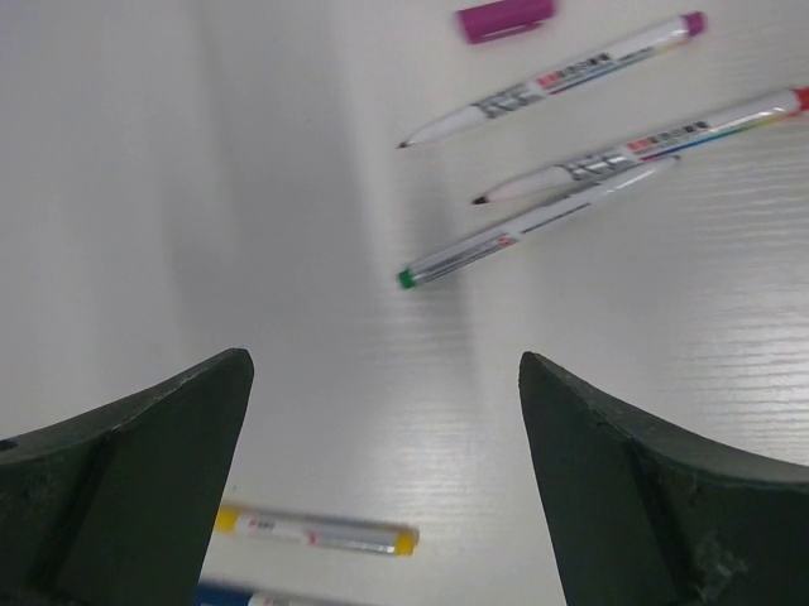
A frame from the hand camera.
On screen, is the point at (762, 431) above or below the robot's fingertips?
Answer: Below
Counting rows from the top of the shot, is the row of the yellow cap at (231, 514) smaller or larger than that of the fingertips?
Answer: Larger
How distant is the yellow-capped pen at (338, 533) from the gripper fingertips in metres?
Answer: 0.148m
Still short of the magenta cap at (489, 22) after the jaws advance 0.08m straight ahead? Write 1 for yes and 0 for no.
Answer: 1
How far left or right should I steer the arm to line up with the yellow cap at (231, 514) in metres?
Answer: Left 0.097m
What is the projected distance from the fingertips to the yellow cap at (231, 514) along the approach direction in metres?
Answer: 0.005m
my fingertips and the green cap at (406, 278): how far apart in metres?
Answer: 0.096m
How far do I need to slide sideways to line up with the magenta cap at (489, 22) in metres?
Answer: Right 0.035m
